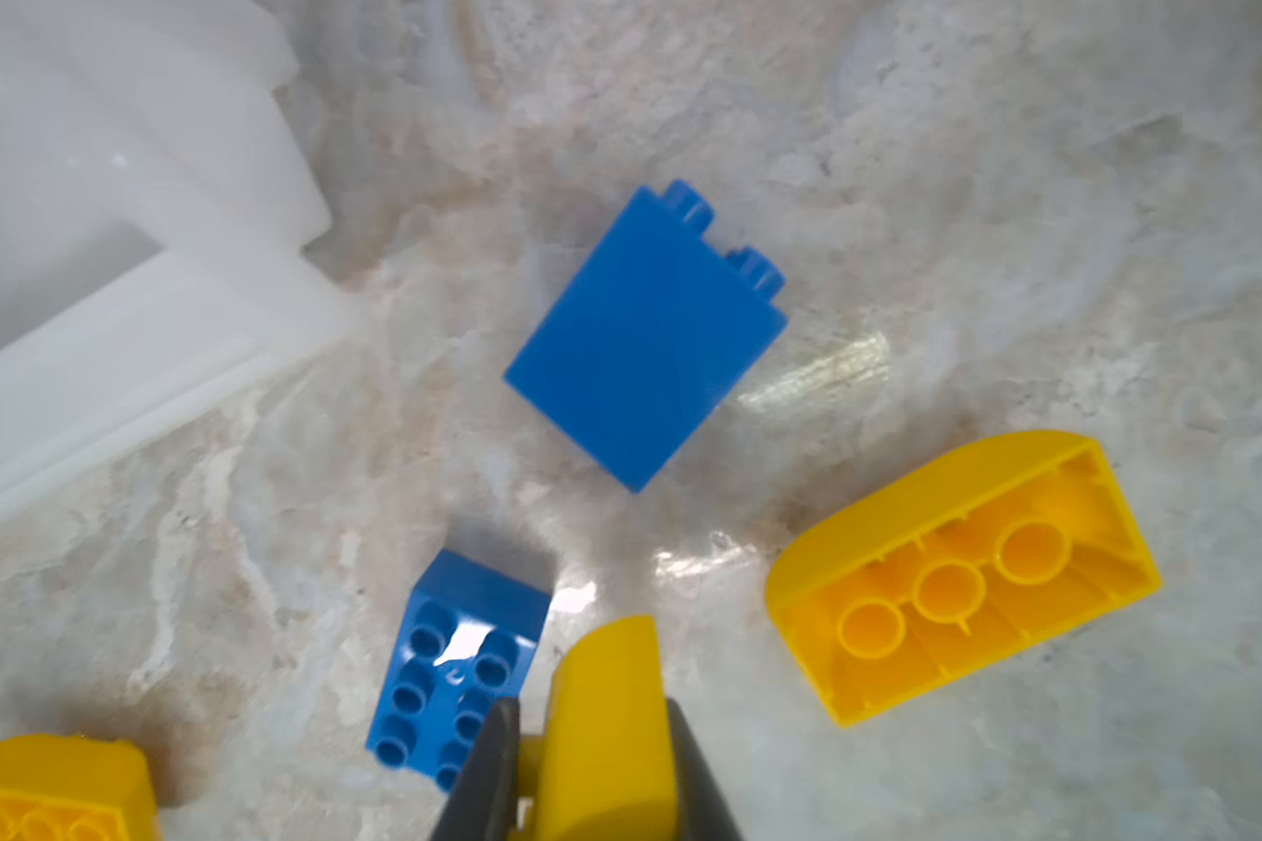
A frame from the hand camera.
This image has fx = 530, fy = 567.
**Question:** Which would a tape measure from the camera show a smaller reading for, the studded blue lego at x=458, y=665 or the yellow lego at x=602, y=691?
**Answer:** The yellow lego.

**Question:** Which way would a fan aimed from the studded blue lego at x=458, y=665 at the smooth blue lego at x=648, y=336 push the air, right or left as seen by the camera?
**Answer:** Right.

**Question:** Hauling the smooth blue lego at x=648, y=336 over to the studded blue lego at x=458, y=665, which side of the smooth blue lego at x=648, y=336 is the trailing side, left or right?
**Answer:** Right.

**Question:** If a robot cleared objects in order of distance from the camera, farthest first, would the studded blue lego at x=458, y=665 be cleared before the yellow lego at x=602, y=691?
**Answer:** Yes.

